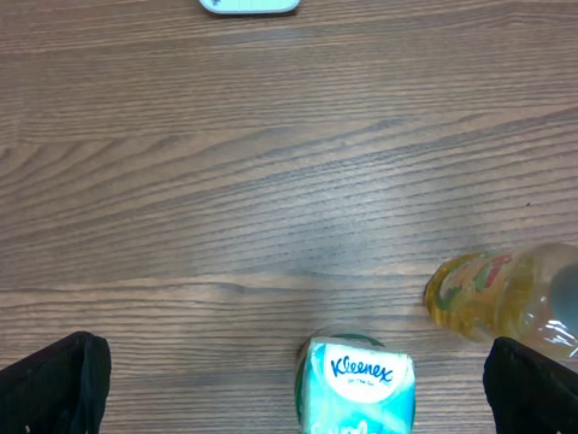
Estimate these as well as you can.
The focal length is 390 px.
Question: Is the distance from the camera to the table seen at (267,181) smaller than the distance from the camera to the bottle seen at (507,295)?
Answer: no

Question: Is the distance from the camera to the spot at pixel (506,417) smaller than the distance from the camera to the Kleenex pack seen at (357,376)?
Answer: yes

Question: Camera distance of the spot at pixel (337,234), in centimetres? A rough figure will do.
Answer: Maybe 31 cm.

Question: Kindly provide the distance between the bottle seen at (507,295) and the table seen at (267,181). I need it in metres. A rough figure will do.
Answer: Just about 0.19 m.

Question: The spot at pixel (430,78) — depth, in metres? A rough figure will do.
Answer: Roughly 0.33 m from the viewpoint.

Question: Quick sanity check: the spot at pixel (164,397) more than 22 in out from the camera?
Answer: no

